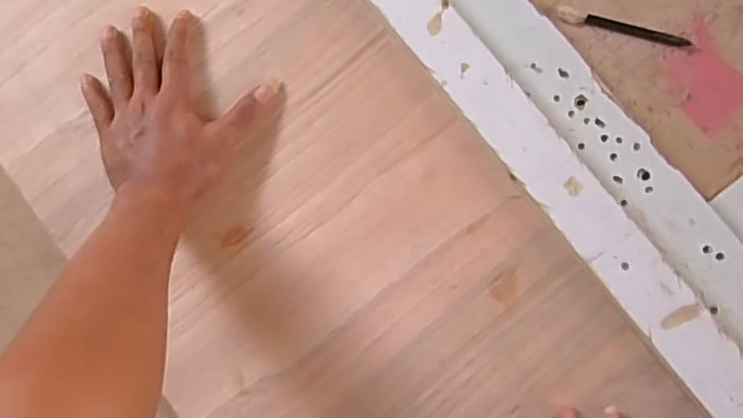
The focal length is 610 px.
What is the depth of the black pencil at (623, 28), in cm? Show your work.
Opposite edges: (555, 12), (692, 47)
True span parallel to the image plane ~ 13.0 cm
Apparent span = sqrt((692 - 555)**2 + (47 - 12)**2) = 141 px
Distance from the camera = focal length * true span / apparent span = 610 * 13.0 / 141 = 56.2 cm
